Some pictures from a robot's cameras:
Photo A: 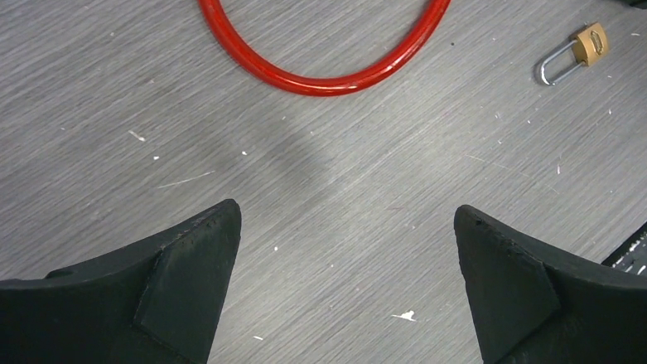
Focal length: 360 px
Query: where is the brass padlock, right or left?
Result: right
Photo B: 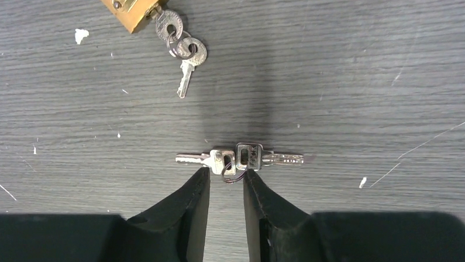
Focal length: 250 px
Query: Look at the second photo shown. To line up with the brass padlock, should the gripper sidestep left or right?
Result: left
